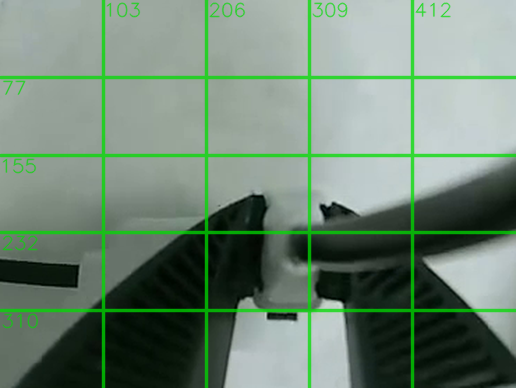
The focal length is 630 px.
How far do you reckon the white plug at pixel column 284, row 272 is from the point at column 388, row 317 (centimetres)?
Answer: 3.0
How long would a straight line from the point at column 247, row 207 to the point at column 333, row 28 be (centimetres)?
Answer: 6.3
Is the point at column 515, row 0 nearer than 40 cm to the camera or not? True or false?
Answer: True
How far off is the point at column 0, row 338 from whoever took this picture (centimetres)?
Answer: 16.9
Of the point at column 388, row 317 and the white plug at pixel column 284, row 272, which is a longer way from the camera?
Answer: white plug at pixel column 284, row 272
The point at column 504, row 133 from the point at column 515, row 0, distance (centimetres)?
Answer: 3.6
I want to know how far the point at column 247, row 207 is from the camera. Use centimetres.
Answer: 12.9
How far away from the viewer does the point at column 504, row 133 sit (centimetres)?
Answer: 16.4
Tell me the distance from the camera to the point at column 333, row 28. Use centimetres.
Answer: 16.5
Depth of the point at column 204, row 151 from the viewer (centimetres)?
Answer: 16.7
